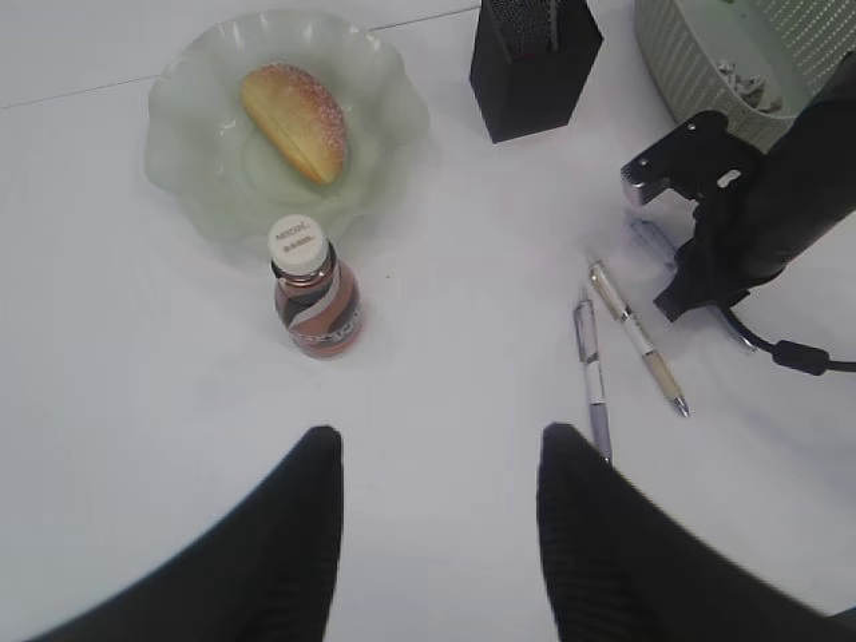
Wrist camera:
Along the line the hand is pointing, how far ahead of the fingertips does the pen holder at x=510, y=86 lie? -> 42.7 cm more.
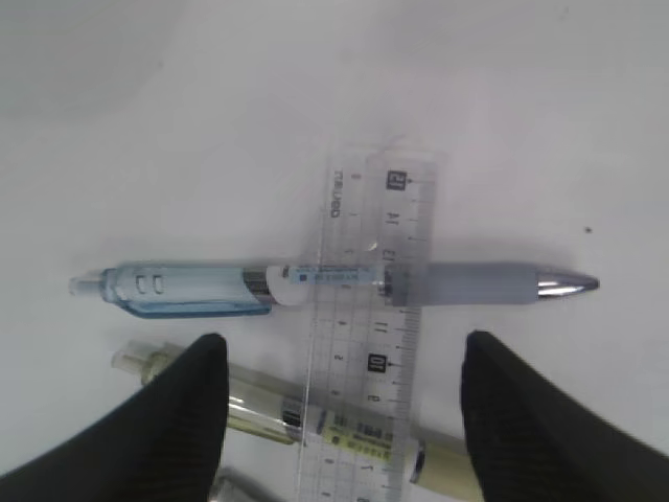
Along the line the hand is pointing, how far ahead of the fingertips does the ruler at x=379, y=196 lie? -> 4.0 cm more.
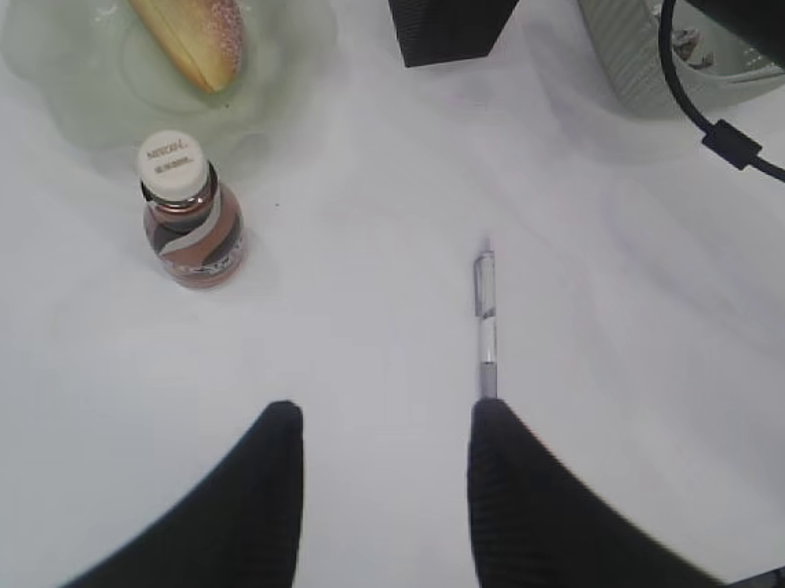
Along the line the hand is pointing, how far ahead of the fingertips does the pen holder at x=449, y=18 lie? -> 41.6 cm more.
